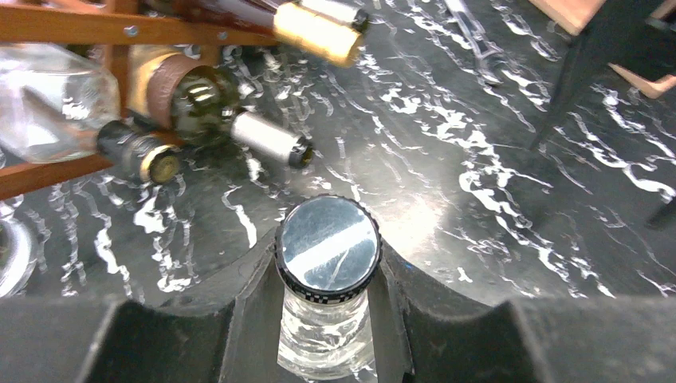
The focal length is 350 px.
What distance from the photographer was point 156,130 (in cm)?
29.8

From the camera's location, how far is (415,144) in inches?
14.50

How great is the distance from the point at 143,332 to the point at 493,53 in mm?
462

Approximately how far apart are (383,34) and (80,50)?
0.313 metres

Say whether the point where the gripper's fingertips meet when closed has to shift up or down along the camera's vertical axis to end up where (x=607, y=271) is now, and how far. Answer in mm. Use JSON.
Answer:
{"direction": "down", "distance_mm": 54}

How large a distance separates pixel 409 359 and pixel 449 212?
11.74 inches

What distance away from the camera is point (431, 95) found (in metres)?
0.389

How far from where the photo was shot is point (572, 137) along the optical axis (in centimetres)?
36.5

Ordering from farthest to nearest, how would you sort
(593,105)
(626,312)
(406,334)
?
(593,105) > (406,334) > (626,312)

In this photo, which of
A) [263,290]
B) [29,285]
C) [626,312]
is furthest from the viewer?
[29,285]

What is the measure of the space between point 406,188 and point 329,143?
0.095 metres

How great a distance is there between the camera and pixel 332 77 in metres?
0.401

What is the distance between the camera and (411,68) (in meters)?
0.402

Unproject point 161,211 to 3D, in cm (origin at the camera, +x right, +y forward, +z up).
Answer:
(-17.5, 35.2, -1.7)

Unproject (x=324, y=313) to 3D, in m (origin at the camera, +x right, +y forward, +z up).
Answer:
(-0.003, 0.121, -0.042)

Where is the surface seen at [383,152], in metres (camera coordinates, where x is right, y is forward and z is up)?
(0.054, 0.367, 0.045)

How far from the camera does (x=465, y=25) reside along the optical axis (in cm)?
42.1

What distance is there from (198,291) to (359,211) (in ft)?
0.178

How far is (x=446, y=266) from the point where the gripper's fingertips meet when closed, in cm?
21.3

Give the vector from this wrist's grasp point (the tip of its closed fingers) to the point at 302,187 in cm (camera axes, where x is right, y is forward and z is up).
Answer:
(-2.8, 20.6, 2.5)

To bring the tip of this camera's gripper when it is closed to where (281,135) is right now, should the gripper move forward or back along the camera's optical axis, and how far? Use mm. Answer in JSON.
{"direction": "forward", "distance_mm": 124}

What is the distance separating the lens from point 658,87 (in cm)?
37.4

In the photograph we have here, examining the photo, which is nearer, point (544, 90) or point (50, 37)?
point (50, 37)

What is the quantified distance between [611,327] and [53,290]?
1.394 ft

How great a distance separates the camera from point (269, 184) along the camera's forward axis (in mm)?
358

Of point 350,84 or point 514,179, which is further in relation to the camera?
point 350,84

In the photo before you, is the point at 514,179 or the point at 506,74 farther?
the point at 506,74
